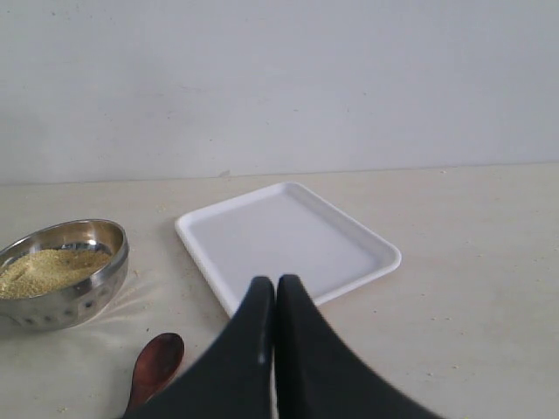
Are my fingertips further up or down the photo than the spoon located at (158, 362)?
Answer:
In the photo, the fingertips appear further up.
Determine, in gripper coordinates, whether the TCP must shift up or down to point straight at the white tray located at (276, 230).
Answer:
You'd move down.
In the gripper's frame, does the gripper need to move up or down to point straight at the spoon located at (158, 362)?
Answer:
You'd move down.
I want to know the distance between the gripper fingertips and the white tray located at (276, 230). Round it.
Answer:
approx 0.43 metres
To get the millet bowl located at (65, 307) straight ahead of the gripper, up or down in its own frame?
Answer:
It's down.
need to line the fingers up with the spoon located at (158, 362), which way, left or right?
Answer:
I'd say left.
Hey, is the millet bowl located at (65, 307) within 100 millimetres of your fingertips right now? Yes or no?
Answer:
no
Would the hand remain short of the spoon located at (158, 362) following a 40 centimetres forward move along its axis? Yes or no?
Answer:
no
